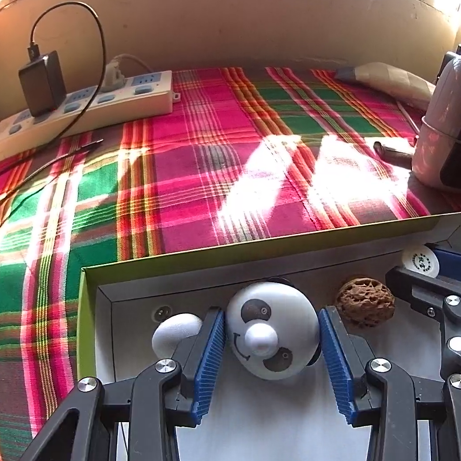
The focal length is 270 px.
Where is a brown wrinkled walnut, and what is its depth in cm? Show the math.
Position in the image: (364, 301)
Edges: (364, 277), (364, 326)
Size in the image = 326 − 277 = 49 px
Real size ≈ 2.3 cm
Depth = focal length × real size / size in the image = 270 × 2.3 / 49 = 12.7 cm
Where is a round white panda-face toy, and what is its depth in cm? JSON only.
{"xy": [270, 319], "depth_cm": 11.0}
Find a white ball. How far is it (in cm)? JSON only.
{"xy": [184, 325], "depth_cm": 10.6}
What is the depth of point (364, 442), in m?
0.101
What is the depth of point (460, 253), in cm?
13.3
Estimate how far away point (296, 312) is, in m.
0.111
